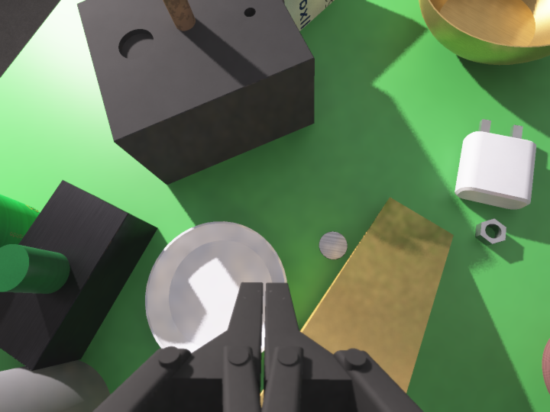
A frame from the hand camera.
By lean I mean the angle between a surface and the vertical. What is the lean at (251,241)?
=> 45°
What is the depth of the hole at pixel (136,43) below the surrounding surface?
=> 4 millimetres
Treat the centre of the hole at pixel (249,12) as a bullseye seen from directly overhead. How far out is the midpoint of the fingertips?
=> 191 millimetres
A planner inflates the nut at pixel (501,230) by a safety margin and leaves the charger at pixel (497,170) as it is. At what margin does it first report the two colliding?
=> 12 millimetres
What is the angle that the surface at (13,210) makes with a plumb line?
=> 1°
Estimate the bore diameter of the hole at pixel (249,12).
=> 8 millimetres
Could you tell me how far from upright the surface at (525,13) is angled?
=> 90°
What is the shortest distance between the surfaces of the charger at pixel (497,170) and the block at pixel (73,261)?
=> 231 millimetres
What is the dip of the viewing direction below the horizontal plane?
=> 72°
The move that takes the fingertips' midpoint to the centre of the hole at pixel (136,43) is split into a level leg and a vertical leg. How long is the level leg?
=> 199 millimetres
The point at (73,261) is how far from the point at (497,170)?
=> 296 millimetres
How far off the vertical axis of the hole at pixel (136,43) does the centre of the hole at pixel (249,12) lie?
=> 81 millimetres
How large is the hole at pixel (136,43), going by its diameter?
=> 25 millimetres
